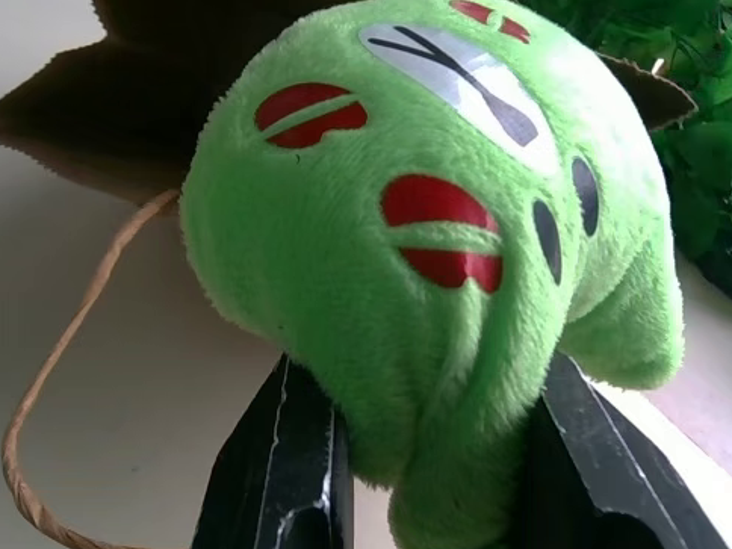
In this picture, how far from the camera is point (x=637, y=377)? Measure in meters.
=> Its depth is about 0.11m.
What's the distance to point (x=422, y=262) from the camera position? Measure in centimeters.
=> The depth is 6cm.
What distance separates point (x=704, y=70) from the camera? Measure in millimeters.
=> I'd say 384mm.
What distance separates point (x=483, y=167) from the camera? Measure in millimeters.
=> It's 66mm away.
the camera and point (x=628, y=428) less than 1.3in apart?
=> No.
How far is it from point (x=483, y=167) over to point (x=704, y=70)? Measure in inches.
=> I'd say 16in.
